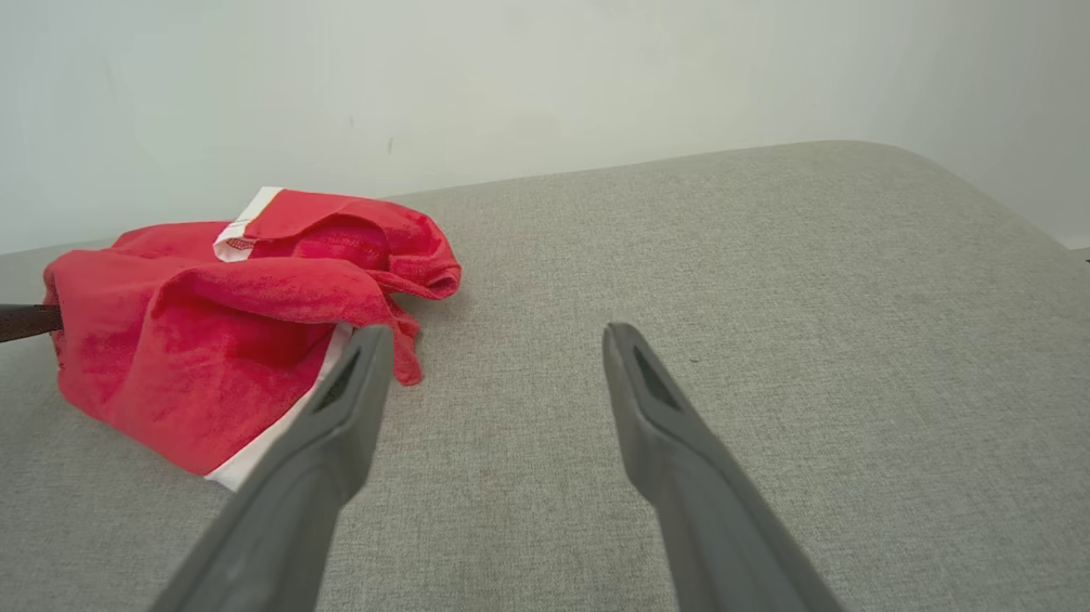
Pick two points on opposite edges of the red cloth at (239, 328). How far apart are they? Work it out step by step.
Physical span: about 19.9 cm
Endpoints: (61, 388), (454, 257)
Span in pixels = sqrt((454 - 61)^2 + (388 - 257)^2) = 414 px
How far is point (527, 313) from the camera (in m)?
0.29
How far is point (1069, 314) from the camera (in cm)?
25.6
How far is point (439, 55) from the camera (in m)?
0.53
